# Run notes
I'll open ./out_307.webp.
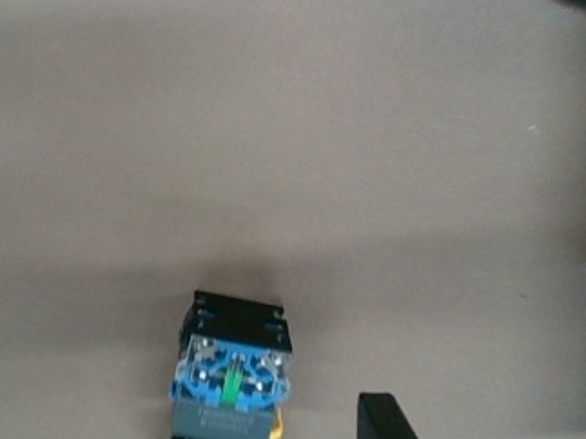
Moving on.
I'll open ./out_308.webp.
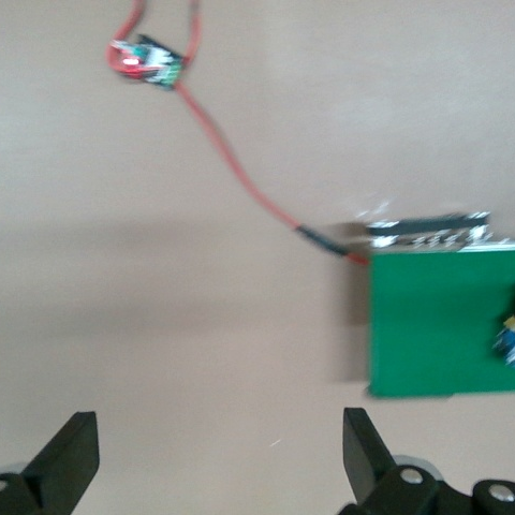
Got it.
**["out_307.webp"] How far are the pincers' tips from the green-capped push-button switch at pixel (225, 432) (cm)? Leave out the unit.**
7.1

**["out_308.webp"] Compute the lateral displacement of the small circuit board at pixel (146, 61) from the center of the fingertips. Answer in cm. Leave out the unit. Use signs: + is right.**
-8.9

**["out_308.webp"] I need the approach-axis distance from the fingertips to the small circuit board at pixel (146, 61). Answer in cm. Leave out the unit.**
25.4

